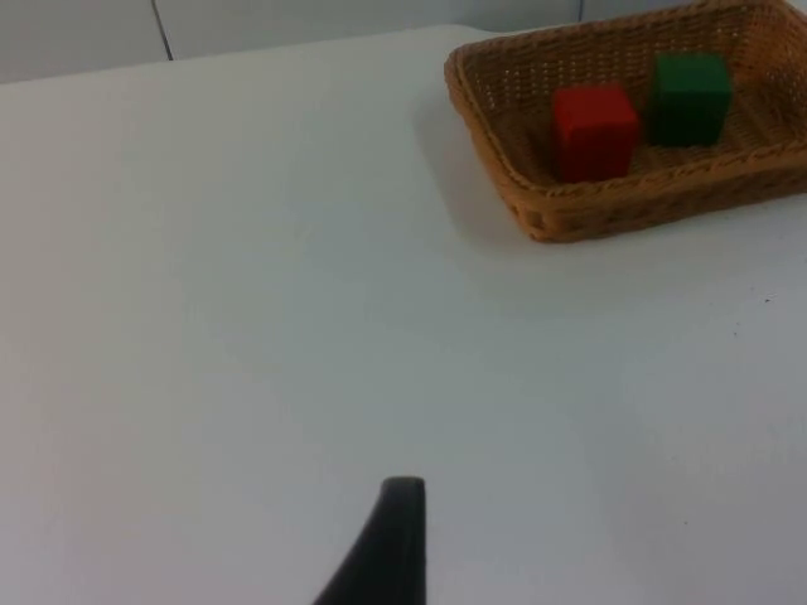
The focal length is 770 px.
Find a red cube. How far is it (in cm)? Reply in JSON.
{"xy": [595, 130], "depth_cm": 53.8}
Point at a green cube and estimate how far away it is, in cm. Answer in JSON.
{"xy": [687, 95], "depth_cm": 56.1}
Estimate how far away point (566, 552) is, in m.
0.41
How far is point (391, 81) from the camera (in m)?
0.69
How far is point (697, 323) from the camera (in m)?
0.50
